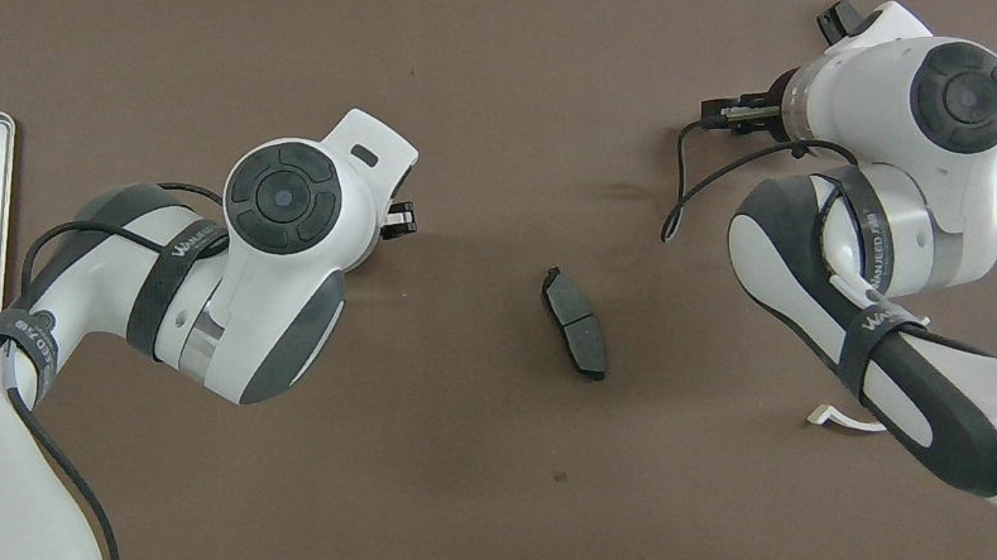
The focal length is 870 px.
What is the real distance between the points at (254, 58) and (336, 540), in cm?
49.1
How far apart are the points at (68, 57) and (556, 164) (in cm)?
51.7
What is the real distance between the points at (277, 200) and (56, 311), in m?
0.147
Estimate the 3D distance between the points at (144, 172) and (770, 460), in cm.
69.1
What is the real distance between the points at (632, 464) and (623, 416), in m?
0.047
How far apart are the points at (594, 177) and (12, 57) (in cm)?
61.5
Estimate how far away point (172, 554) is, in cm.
83.4
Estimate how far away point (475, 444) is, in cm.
85.3
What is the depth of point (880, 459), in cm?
85.5
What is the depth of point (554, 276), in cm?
87.1
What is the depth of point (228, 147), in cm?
88.9
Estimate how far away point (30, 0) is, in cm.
90.4
